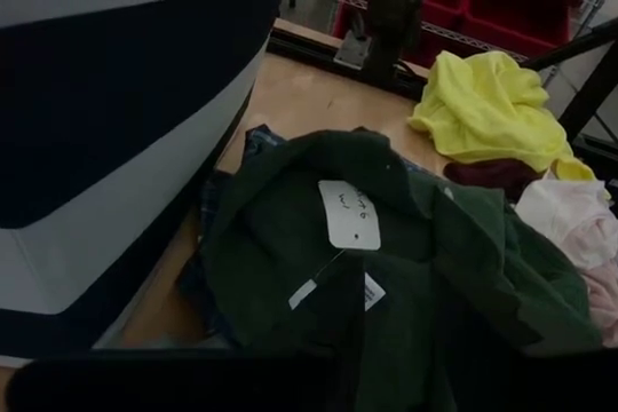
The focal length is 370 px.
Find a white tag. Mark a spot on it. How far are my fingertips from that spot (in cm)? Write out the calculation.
Where the fingertips would meet: pixel (399, 274), depth ≈ 11.0 cm
White tag: pixel (348, 214), depth ≈ 21.6 cm
Forward = object depth − fingertip depth = 21.6 − 11.0 = 10.6 cm
Right of the fingertips ≈ -2.0 cm
Down from the fingertips ≈ -1.6 cm
Straight-line distance = √(forward² + right² + down²) = √(10.6² + (-2.0)² + (-1.6)²) = 10.9 cm
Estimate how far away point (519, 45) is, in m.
1.767
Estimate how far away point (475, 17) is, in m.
1.793
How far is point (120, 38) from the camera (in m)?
0.115
